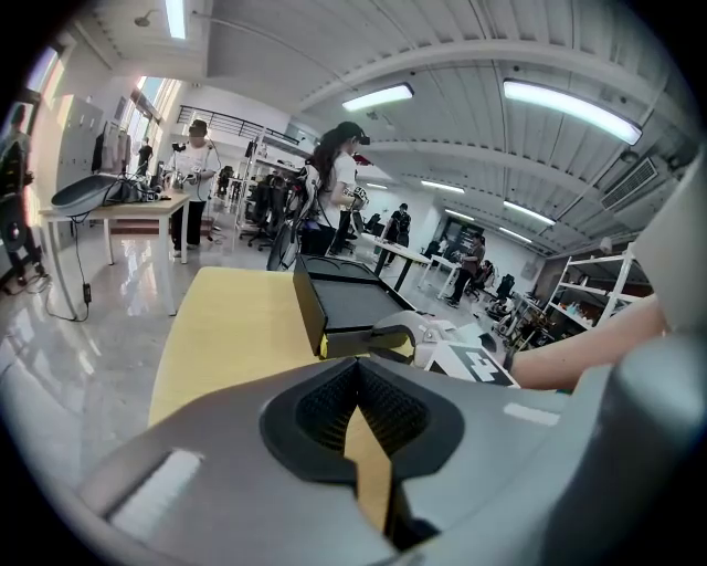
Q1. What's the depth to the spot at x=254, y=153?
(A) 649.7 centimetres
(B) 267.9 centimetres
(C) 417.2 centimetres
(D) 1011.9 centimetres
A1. (C) 417.2 centimetres

